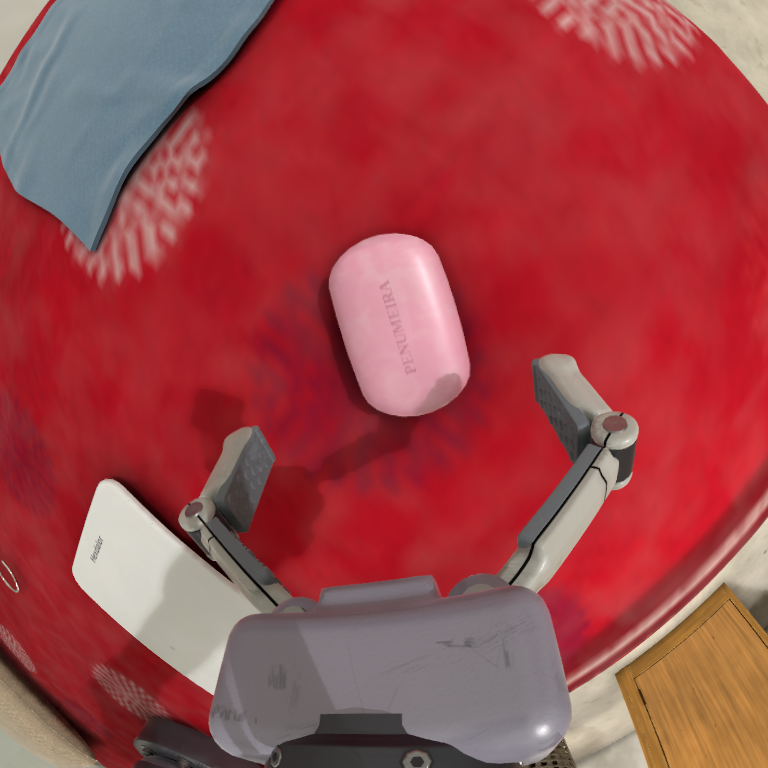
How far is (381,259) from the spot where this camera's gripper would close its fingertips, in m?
0.075

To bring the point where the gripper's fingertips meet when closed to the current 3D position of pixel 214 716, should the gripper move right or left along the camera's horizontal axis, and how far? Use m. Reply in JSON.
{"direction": "left", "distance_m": 0.029}

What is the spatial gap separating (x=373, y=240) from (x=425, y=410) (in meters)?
0.082

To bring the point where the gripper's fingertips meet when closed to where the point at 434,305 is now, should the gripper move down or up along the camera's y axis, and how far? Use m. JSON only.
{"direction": "up", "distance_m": 0.043}

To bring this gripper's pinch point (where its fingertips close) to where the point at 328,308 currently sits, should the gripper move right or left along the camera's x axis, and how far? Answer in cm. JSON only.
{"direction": "left", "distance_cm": 3.3}

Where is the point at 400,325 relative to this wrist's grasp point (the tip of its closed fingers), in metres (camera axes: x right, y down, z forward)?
(0.004, -0.035, 0.044)

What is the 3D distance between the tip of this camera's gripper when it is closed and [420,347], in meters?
0.053

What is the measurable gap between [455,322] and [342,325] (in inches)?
2.06

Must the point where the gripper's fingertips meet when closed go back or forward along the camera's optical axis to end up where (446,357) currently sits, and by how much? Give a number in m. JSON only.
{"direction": "forward", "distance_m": 0.045}

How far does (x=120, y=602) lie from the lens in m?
0.263

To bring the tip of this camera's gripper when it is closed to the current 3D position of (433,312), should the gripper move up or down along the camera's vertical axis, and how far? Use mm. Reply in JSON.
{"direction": "up", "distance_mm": 40}

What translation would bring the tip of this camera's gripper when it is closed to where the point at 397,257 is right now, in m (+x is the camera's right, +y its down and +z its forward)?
(0.003, -0.064, 0.038)

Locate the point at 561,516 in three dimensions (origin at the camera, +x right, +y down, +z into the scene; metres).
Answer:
(0.034, 0.025, 0.068)

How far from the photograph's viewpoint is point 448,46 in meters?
0.169

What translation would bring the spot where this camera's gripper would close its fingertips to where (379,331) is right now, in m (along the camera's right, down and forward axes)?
(-0.005, -0.032, 0.047)

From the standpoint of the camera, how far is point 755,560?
2.322ft

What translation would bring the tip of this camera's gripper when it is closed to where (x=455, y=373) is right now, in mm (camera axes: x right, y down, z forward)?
(29, -14, 47)

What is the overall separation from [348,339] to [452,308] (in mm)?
50

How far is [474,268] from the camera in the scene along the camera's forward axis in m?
0.197

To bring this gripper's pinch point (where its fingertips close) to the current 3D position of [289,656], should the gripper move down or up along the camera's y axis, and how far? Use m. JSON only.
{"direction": "down", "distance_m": 0.032}
